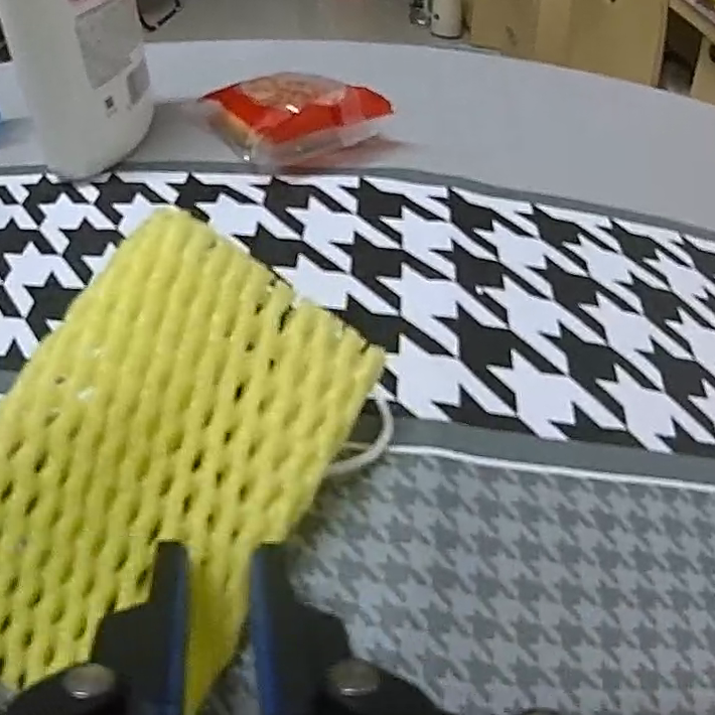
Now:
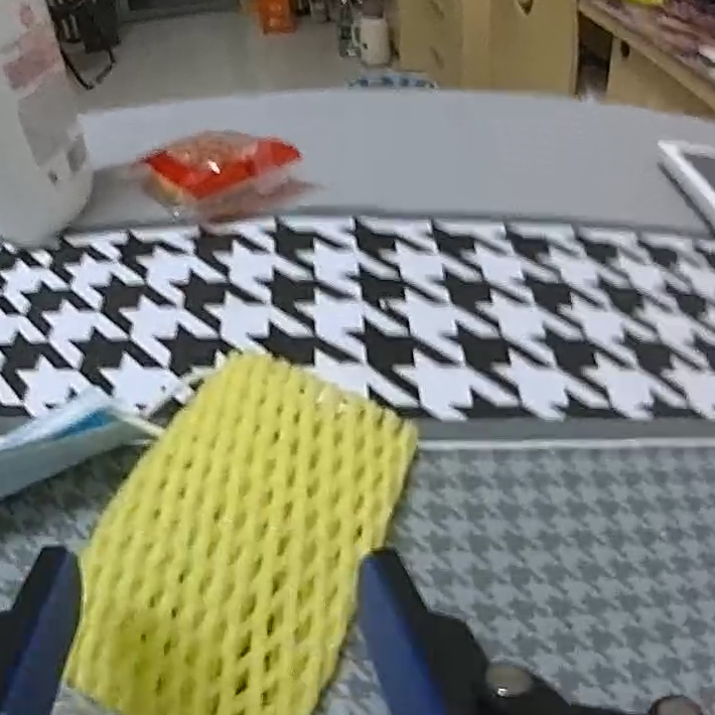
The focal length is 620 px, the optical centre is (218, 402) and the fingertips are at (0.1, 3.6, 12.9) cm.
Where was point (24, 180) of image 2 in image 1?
[76, 104]
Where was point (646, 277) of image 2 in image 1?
out of view
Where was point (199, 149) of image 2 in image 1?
[278, 89]
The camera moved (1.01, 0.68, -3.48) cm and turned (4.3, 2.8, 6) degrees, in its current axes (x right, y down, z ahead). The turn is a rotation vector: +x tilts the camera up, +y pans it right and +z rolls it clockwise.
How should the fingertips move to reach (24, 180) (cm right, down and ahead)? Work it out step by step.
Match in image 1: (76, 104)
Lens distortion: too large to triangulate
Estimated depth ≈ 27.2 cm
Right of the camera ≈ -9.3 cm
Down from the camera ≈ -10.6 cm
From the fingertips = (right, down, depth) - fingertips = (-9.3, -10.6, 27.2) - (0.1, 3.6, 12.9) = (-9.4, -14.2, 14.3) cm
Between the fingers? no
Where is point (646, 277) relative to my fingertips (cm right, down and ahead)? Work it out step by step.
Match in image 1: out of view, so can't triangulate
Estimated depth ≈ 22.5 cm
Right of the camera ≈ 19.2 cm
Down from the camera ≈ -5.6 cm
From the fingertips = (right, down, depth) - fingertips = (19.2, -5.6, 22.5) - (0.1, 3.6, 12.9) = (19.1, -9.2, 9.6) cm
Between the fingers? no
